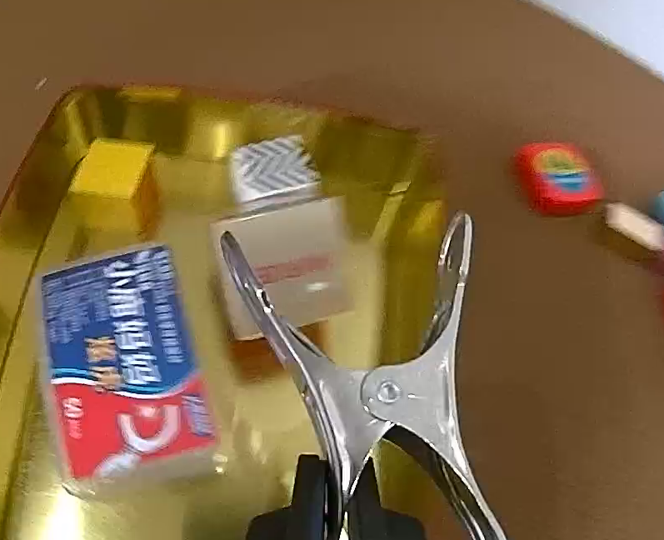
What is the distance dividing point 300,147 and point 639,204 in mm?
226

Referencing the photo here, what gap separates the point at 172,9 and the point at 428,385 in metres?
0.357

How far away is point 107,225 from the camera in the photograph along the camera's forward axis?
9.25 inches

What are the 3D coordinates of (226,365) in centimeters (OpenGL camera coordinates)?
(-4.5, -4.0, -21.0)

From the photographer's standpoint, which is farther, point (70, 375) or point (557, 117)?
point (557, 117)

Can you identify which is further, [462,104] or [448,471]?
[462,104]

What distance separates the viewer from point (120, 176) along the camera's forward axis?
0.226 m

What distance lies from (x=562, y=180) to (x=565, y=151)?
0.025 metres

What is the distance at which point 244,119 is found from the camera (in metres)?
0.247

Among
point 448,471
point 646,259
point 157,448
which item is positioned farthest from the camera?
point 646,259

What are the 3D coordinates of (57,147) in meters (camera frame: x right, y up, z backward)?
(-0.141, 0.067, -0.232)

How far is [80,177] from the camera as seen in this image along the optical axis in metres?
0.225

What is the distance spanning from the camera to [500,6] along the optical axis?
1.303 ft

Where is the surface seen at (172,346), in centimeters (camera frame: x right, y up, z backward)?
(-5.9, -2.7, -18.0)

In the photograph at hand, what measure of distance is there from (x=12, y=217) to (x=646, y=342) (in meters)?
0.332

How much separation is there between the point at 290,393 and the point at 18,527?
134 millimetres

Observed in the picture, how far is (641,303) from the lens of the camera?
9.99 inches

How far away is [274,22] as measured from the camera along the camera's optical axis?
34.2cm

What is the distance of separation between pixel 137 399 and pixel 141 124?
0.148 m

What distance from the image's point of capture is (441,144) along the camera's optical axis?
290 millimetres

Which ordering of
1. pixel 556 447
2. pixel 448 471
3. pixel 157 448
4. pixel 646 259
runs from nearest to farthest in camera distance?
pixel 448 471 → pixel 157 448 → pixel 556 447 → pixel 646 259

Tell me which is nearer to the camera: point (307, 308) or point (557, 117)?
point (307, 308)

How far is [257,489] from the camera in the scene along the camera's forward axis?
0.608ft
